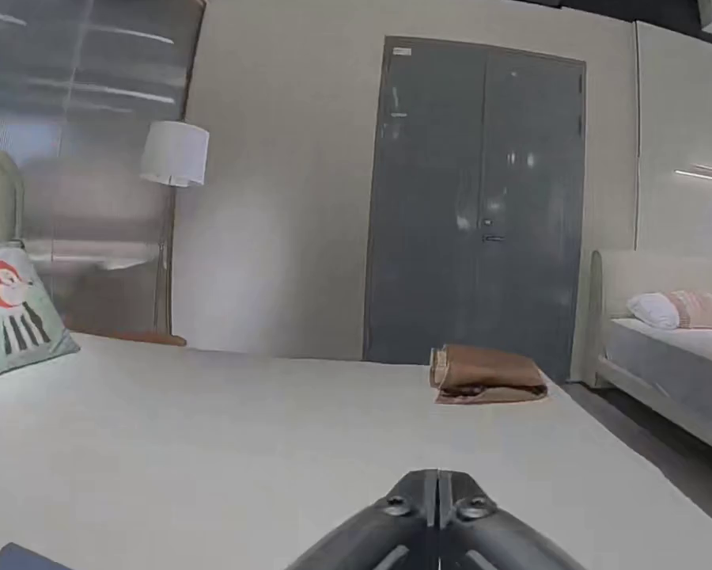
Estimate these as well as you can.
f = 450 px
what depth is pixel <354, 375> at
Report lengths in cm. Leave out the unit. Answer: 122.2
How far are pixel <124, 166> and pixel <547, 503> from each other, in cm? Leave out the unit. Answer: 263.0
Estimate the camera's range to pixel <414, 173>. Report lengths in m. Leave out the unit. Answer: 2.878
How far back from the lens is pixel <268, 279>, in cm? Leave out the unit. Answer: 299.8
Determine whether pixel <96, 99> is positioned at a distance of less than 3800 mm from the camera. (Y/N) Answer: Y
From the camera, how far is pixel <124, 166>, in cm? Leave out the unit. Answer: 237.5
